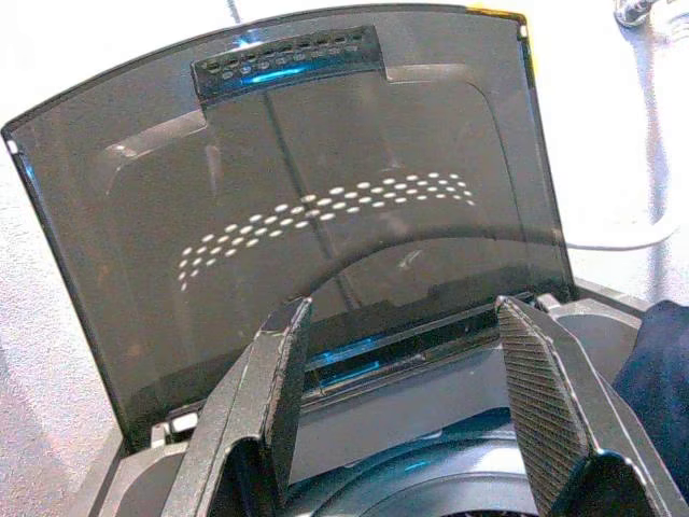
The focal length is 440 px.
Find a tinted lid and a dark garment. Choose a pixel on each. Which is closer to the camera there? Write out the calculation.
Tinted lid: at (360, 167), depth ≈ 37.4 cm
Dark garment: at (651, 381), depth ≈ 29.8 cm
Comparison: 29.8 < 37.4
Answer: dark garment
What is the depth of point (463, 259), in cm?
41.0
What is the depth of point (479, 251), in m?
0.41
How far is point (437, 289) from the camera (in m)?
0.41
